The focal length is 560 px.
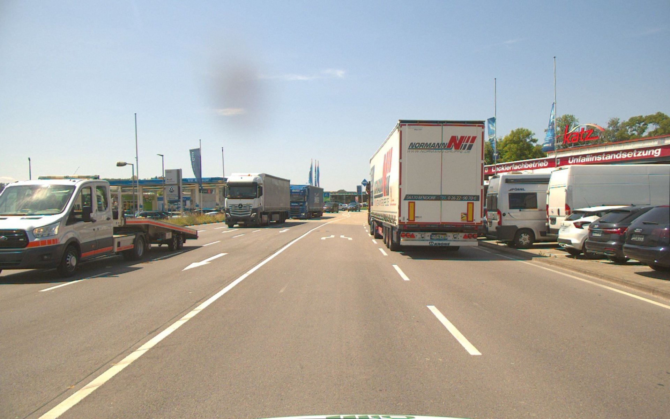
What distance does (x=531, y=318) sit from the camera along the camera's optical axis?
794 cm

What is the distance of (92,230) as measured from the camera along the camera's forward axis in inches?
539

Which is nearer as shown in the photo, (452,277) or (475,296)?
(475,296)

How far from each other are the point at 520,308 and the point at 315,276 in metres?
5.14

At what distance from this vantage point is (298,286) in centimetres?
1073

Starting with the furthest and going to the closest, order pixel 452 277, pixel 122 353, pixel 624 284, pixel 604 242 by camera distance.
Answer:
pixel 604 242 → pixel 452 277 → pixel 624 284 → pixel 122 353

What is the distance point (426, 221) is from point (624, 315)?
27.8 ft

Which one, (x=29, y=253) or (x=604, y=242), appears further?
(x=604, y=242)

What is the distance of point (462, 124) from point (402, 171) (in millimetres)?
2145

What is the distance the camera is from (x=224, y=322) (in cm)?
733

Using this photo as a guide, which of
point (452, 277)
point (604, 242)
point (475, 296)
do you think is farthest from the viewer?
point (604, 242)

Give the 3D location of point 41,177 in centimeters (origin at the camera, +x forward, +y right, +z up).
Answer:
(1441, -765, 70)

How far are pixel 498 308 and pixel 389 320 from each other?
1995mm

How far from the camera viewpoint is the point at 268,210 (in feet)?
149

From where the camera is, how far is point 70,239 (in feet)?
41.4

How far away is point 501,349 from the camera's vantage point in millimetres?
6176

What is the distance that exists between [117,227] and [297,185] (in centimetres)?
5538

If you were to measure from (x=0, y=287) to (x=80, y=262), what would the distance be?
6.01ft

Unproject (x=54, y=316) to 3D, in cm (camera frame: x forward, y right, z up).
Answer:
(793, -402, -148)

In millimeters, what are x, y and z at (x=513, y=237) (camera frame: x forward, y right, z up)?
(20999, 6429, -1134)

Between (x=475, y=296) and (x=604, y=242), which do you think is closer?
(x=475, y=296)

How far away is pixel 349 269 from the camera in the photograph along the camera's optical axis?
45.1 feet

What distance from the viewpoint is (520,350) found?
6.25m
